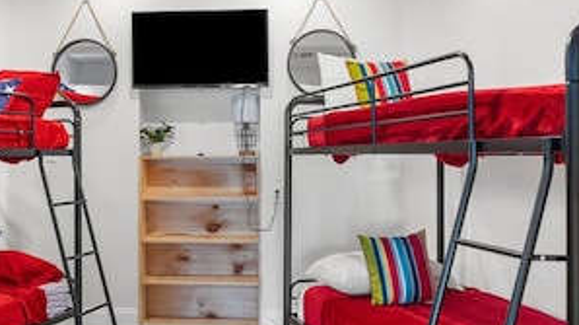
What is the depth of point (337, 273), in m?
3.023
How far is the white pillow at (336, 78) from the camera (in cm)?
324.2
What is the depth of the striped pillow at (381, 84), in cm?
280.3
